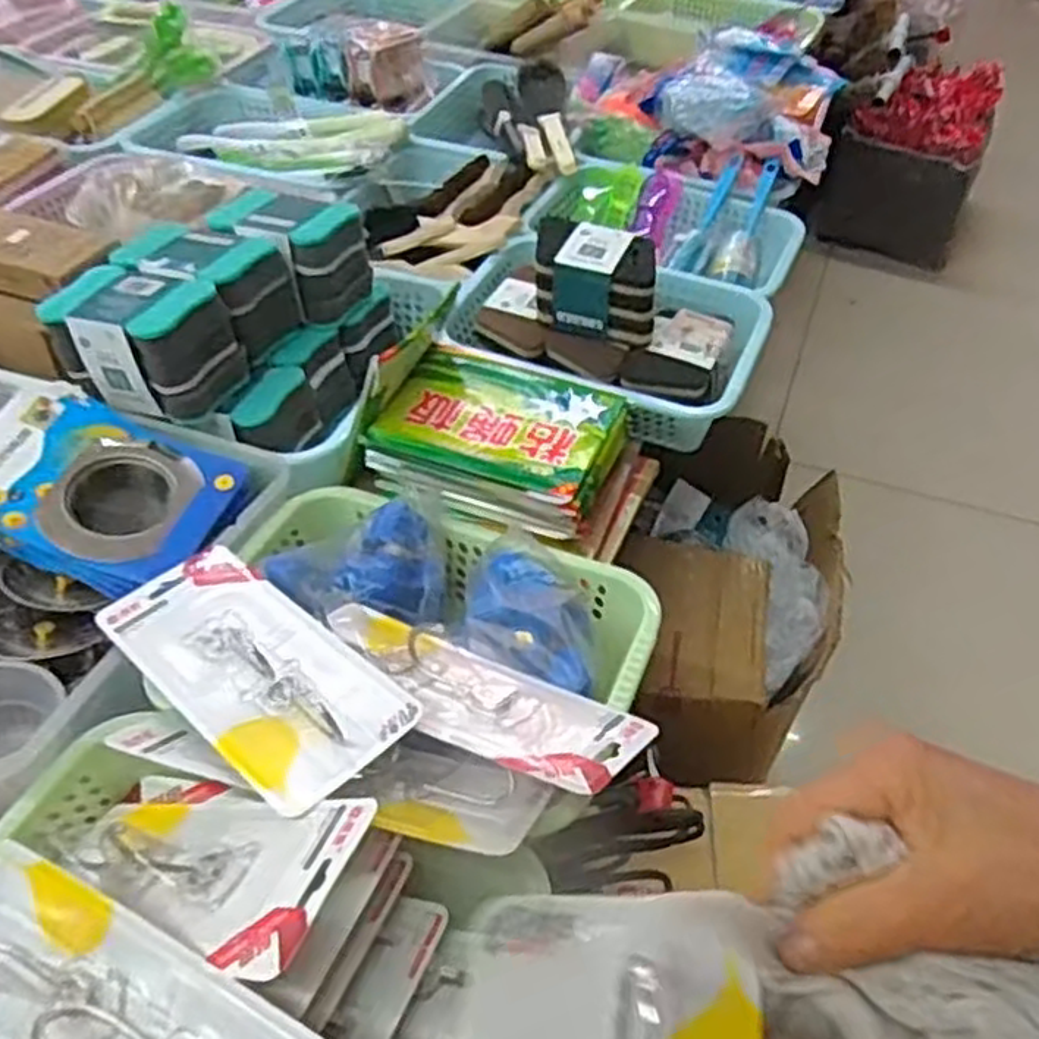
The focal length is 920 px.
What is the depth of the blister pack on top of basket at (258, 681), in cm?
55.2
